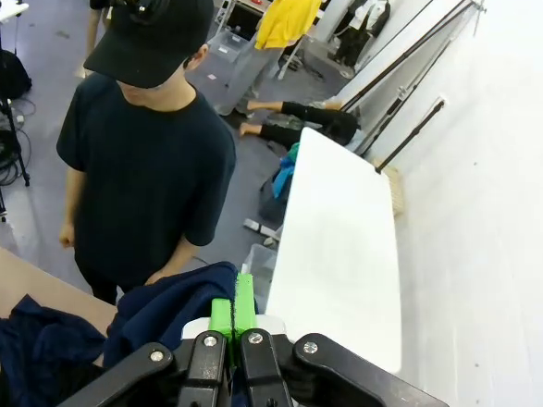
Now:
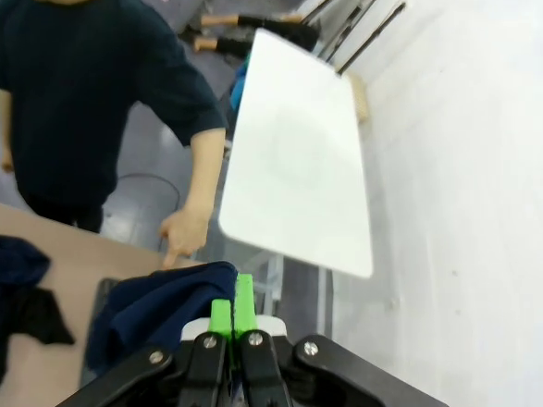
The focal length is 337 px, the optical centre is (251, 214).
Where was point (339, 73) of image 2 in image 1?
[378, 170]
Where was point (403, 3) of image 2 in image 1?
[442, 100]
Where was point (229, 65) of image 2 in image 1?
[272, 150]
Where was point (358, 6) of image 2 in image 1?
[398, 99]
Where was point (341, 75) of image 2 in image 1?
[380, 172]
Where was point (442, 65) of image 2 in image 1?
[475, 159]
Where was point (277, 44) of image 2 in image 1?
[323, 143]
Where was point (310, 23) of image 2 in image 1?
[349, 110]
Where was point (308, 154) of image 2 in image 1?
[348, 254]
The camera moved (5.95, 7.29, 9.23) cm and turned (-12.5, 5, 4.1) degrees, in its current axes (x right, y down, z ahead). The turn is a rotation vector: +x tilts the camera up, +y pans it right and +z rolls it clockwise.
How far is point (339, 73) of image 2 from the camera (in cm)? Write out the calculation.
Same point in image 1: (378, 170)
Lens distortion: too large to triangulate
Depth: about 166.4 cm
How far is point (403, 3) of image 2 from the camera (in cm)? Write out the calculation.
Same point in image 1: (442, 100)
Lens distortion: too large to triangulate
Depth: about 125.6 cm
